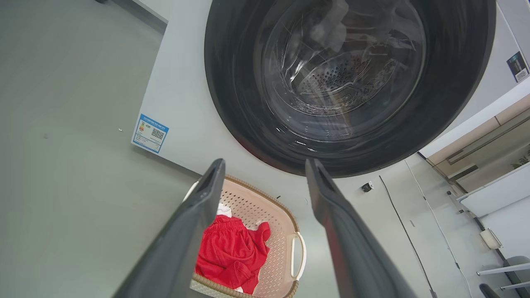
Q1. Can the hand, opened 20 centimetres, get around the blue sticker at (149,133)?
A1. Yep.

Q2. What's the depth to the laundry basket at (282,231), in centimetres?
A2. I'd estimate 54.1 centimetres.

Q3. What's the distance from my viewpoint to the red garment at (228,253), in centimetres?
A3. Its depth is about 46.1 centimetres.

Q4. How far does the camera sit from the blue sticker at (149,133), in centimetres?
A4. Approximately 50.1 centimetres.

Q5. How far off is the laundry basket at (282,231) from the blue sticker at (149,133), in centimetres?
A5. approx 42.8 centimetres

